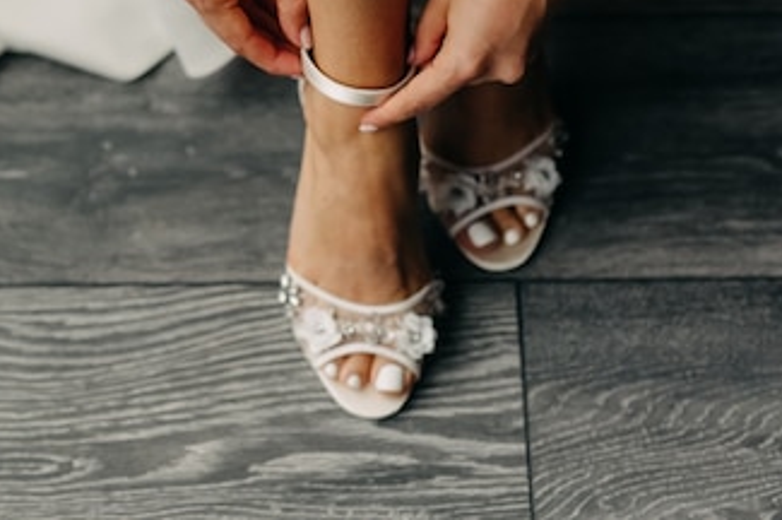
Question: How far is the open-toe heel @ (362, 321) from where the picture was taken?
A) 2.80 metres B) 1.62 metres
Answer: B

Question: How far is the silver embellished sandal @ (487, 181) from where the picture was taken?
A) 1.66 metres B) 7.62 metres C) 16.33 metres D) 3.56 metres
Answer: A

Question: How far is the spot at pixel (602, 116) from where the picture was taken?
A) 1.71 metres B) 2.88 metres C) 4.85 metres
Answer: A

